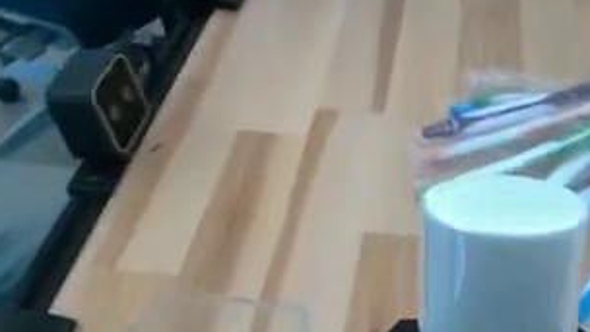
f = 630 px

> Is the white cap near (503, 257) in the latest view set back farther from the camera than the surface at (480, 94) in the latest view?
no
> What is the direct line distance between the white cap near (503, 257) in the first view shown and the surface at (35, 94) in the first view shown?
about 198.2 cm
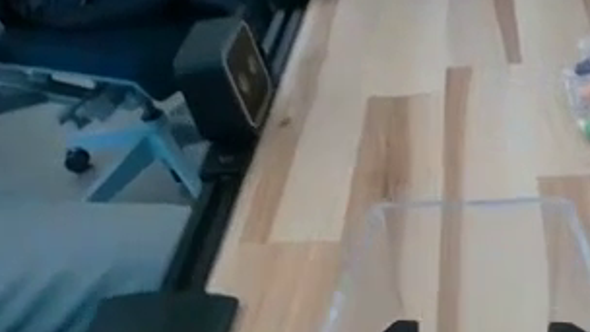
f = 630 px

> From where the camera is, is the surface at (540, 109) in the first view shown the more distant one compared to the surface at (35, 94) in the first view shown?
no
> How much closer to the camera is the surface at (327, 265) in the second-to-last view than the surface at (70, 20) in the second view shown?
99.5 cm
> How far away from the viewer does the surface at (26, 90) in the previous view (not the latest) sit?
about 194.6 cm
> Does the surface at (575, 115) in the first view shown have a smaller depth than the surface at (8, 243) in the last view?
yes
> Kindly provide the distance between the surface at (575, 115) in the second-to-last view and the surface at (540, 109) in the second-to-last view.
about 2.1 cm
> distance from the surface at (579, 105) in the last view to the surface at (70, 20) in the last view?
about 117.3 cm
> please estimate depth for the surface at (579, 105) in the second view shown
about 30.6 cm
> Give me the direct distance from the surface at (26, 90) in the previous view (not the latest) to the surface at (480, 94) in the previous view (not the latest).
about 177.0 cm
